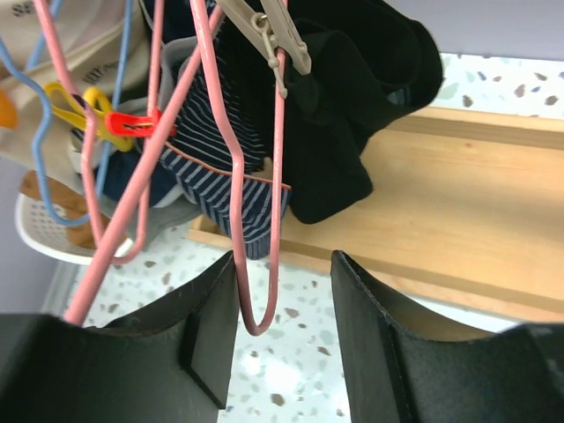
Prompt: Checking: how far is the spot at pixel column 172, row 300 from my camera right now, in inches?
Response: 3.5 in

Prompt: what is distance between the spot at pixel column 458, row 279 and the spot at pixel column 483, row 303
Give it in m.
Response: 0.043 m

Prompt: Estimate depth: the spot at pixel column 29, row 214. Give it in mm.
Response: 539 mm

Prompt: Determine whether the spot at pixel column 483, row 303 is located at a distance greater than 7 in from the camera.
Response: yes

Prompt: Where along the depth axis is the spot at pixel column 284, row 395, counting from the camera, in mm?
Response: 461 mm

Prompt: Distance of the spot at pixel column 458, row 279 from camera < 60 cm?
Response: yes

